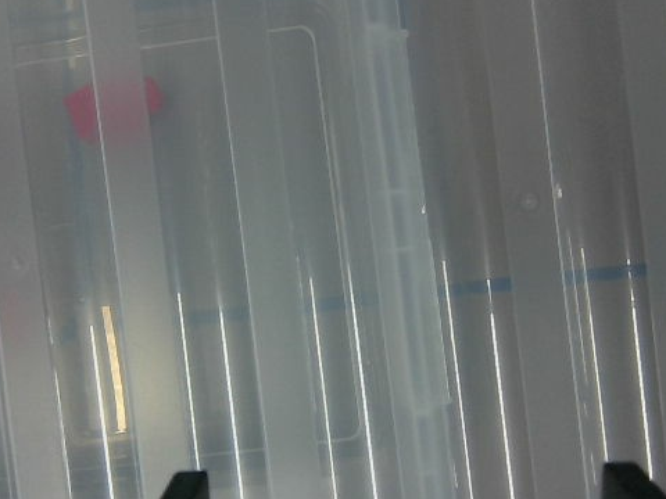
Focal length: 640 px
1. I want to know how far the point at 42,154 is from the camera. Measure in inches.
About 18.8 in from the camera.
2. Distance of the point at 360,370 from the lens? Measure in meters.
0.471 m or so.
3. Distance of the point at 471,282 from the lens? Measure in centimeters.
The camera is 47.3 cm from the point at 471,282.
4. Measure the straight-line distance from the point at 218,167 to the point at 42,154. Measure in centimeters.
It comes to 12.9 cm.
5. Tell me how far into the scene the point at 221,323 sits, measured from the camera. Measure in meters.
Somewhere near 0.476 m.
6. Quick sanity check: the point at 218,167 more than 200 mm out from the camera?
Yes
